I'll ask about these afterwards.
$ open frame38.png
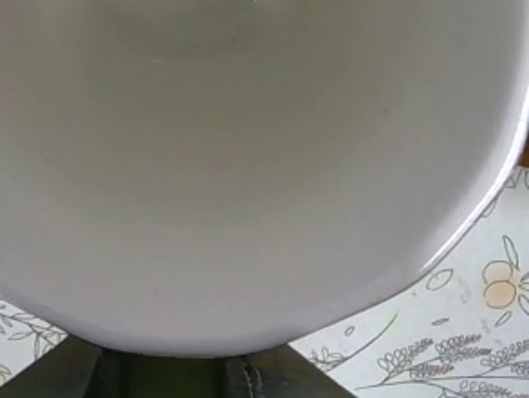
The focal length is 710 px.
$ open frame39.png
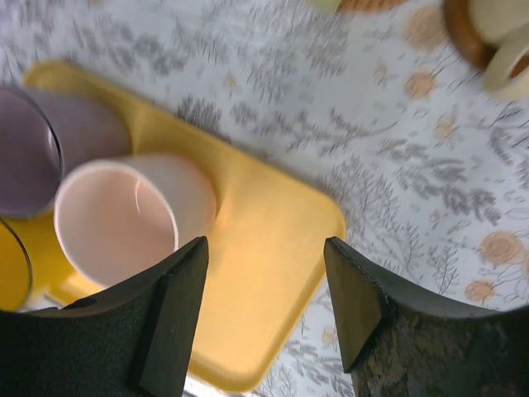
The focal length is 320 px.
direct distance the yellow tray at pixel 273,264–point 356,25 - 20 centimeters
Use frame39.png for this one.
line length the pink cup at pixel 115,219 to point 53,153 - 9 centimeters
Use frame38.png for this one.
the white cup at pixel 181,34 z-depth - 10 centimeters
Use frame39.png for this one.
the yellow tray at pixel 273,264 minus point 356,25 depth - 5 centimeters
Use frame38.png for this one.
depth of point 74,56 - 9 centimeters
